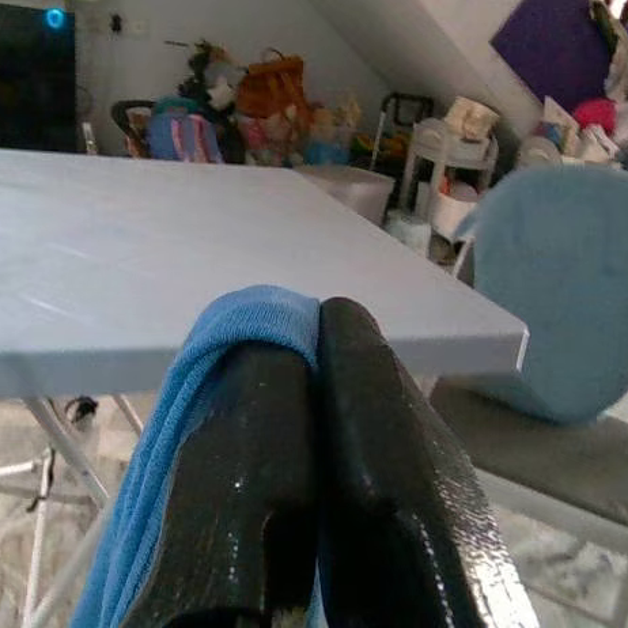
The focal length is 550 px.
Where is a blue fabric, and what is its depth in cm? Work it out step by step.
Location: (570, 237)
Edge pixels: (567, 166), (567, 423)
Size in pixels = 423 − 166 = 257 px
Actual size ≈ 44.0 cm
Depth = focal length × actual size ÷ size in pixels = 550 × 44.0 ÷ 257 = 94.2 cm
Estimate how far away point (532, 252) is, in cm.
95.1
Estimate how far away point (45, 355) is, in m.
0.365
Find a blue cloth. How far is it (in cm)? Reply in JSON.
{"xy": [268, 314], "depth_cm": 8.1}
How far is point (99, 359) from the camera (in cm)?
37.5
